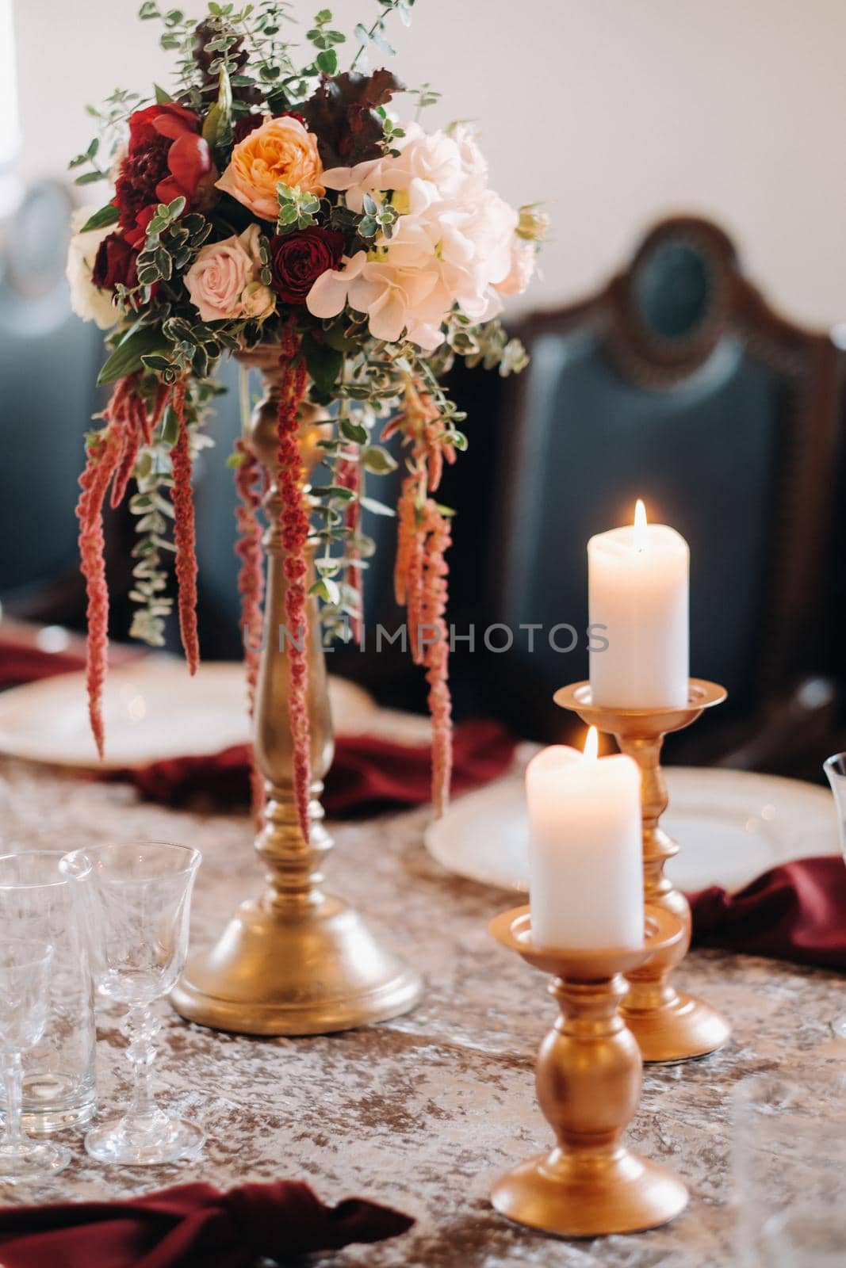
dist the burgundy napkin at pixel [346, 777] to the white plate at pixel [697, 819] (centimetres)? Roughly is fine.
approximately 27cm
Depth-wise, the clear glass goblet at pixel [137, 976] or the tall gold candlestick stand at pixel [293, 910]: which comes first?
the clear glass goblet
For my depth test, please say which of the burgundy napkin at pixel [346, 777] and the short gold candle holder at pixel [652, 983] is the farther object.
the burgundy napkin
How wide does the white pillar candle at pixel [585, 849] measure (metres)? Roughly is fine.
approximately 0.05m
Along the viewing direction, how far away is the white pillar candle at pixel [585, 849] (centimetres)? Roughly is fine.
approximately 106cm
